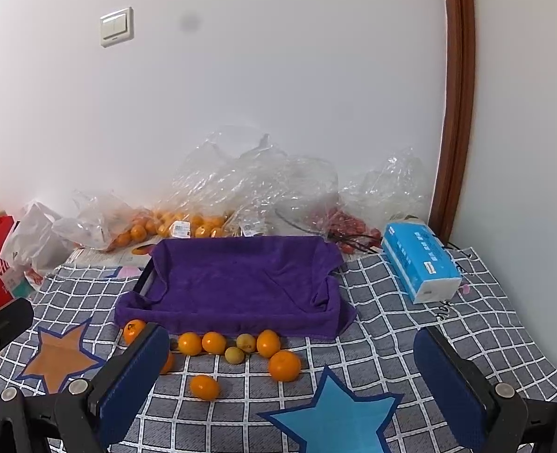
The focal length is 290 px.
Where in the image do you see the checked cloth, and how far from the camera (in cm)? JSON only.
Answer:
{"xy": [403, 328], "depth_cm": 36.4}

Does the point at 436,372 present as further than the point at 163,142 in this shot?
No

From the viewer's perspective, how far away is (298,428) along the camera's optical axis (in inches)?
10.20

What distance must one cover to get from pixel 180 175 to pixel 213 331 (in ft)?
1.148

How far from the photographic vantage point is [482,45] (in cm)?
43.0

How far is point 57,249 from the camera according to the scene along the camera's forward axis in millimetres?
618

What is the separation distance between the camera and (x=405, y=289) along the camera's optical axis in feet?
1.431

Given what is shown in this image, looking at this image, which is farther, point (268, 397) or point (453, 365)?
point (268, 397)

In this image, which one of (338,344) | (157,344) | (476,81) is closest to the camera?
(157,344)

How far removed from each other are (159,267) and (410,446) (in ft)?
1.597

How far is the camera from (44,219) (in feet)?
1.886

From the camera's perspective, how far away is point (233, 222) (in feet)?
1.905

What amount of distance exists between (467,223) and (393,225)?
27.8 centimetres

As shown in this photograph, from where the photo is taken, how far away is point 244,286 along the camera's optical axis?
47.7 centimetres

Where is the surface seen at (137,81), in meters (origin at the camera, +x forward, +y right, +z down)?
(0.546, -0.325, -0.336)

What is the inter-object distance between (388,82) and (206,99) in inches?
16.10

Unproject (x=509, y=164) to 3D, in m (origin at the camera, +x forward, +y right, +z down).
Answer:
(0.431, 0.459, -0.135)

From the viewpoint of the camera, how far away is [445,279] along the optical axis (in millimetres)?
388
